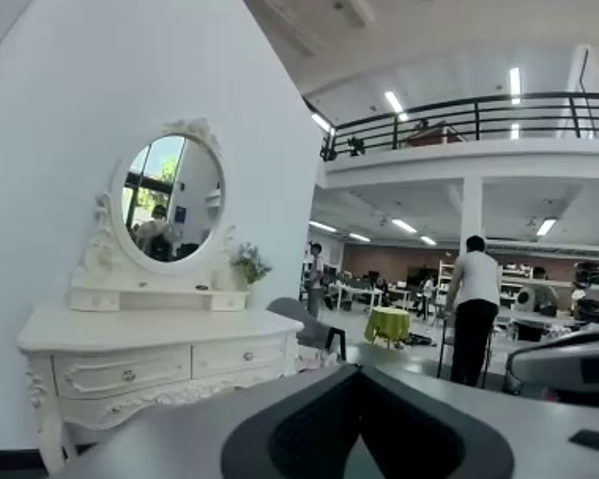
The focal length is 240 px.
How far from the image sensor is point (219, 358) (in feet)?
2.736

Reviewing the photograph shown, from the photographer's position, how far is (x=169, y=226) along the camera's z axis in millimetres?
1139

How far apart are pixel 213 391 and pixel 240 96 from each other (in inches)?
58.49

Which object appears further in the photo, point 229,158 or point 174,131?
point 229,158

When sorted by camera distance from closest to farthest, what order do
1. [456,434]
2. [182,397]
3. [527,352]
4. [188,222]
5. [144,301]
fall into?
[456,434] < [527,352] < [182,397] < [144,301] < [188,222]

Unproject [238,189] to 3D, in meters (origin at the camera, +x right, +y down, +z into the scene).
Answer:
(-0.348, -0.281, 1.373)

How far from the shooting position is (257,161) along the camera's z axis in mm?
1461

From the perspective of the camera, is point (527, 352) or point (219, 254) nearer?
point (527, 352)

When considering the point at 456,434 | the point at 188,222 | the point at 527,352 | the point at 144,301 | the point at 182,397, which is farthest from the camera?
the point at 188,222

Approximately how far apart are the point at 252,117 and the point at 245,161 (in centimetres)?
28.9

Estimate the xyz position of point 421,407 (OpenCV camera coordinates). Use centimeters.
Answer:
(3.7, 5.5, 5.9)

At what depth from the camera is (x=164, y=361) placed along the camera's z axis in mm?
707

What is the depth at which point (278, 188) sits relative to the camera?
160.0 centimetres

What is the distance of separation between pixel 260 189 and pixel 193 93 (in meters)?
0.654

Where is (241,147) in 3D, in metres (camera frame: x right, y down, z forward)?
(-0.345, -0.533, 1.374)

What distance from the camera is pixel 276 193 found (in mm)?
1586

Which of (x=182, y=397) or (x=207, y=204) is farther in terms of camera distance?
(x=207, y=204)

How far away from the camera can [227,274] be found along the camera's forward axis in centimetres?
131.7

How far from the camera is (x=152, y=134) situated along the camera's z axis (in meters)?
1.020

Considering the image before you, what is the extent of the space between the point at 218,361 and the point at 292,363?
380 mm

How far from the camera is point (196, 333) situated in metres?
0.824

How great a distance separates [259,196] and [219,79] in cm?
70.8

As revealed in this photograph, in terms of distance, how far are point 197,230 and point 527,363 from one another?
1316mm
